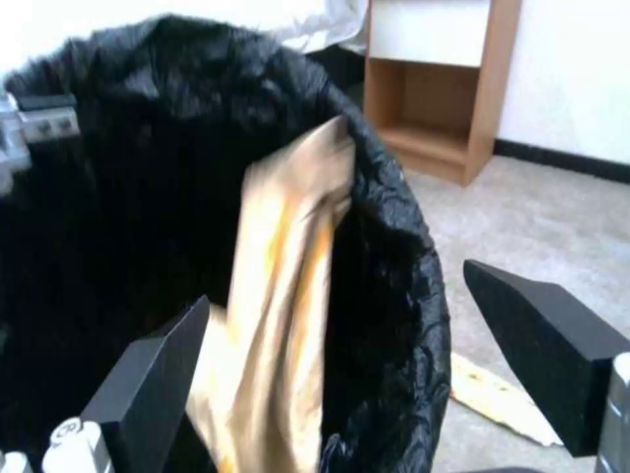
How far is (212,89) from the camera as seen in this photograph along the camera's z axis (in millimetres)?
224

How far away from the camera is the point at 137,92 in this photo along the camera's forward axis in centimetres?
21.1

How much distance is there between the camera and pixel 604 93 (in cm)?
97.3

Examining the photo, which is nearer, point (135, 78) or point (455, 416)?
point (135, 78)

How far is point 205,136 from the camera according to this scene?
0.24 m

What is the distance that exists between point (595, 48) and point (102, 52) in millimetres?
1279

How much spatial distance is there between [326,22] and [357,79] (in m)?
0.34

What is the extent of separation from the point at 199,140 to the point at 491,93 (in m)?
1.06

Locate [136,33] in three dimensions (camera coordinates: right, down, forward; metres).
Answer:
(-0.111, -0.093, 0.200)

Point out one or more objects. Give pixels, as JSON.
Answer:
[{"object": "bag", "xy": [282, 316]}]

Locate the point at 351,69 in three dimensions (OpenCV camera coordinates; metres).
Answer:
(0.136, -0.448, 1.187)

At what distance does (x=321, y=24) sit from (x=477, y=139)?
1.836 feet

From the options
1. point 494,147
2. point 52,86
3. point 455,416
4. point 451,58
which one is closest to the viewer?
point 52,86

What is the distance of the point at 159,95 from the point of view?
0.22 m

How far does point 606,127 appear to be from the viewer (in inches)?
39.04

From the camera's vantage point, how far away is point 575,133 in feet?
3.42

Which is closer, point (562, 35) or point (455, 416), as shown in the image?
point (455, 416)

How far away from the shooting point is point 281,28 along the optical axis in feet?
2.68
